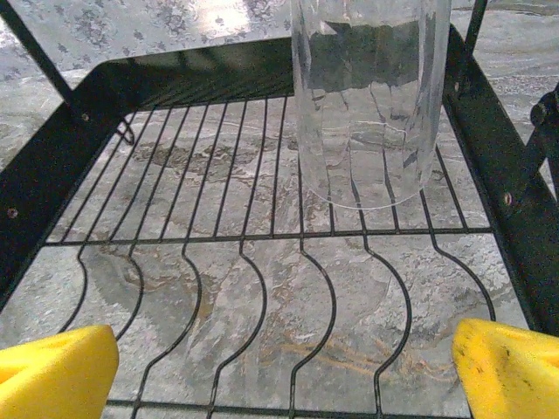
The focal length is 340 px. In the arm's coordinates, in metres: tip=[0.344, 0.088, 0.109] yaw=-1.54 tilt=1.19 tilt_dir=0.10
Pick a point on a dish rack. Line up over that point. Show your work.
Dish rack: pixel (61, 183)
Where the gripper would land: (318, 412)
Gap right in the picture ≈ -0.167 m
Gap up in the picture ≈ 0.140 m
Picture right, in the arm's axes = (cos(yaw), sin(yaw)) = (cos(-1.54), sin(-1.54)) = (0.031, -1.000)
Picture up, in the arm's axes = (-sin(yaw), cos(yaw)) = (1.000, 0.031)
Move = gap right · picture right + gap up · picture up = -0.167 · (0.031, -1.000) + 0.140 · (1.000, 0.031) = (0.135, 0.171) m
Goal = tip + move = (0.344, 0.088) + (0.135, 0.171) = (0.479, 0.259) m
Distance to move = √(0.135² + 0.171²) = 0.218 m
Lined up before the move (within 0.02 m)? 0.218 ≥ 0.02, so no
